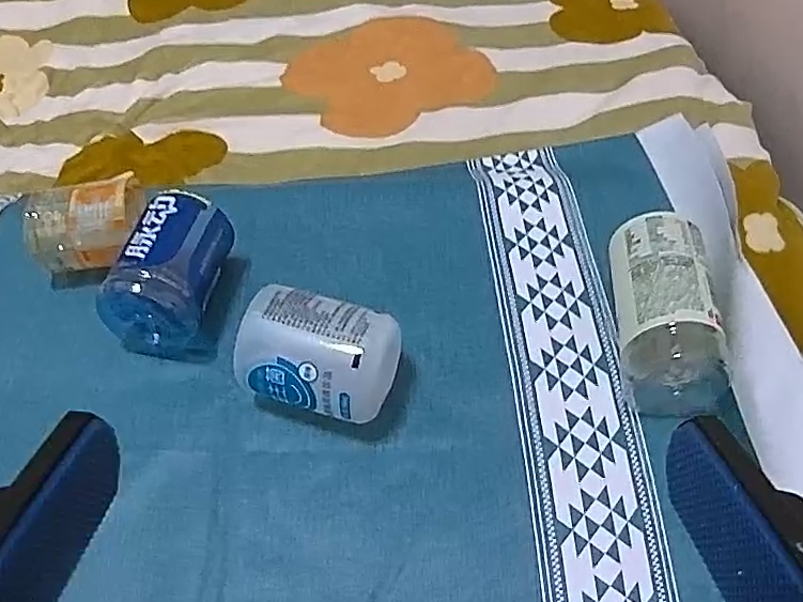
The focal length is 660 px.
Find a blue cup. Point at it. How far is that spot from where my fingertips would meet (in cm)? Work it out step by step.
Where the fingertips would meet: at (393, 415), depth ≈ 12.9 cm
Blue cup: at (164, 272), depth ≈ 36.2 cm
Ahead = object depth − fingertip depth = 36.2 − 12.9 = 23.3 cm
Right of the fingertips ≈ -12.9 cm
Down from the fingertips ≈ -1.5 cm
Distance = √(ahead² + right² + down²) = √(23.3² + (-12.9)² + (-1.5)²) = 26.7 cm
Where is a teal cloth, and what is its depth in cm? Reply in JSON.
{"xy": [333, 576], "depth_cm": 29.9}
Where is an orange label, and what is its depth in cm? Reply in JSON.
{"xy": [107, 206], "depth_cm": 40.5}
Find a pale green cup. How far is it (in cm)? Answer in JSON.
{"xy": [669, 314], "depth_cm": 32.9}
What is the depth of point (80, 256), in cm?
41.1
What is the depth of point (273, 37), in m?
0.981
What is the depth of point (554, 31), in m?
0.964
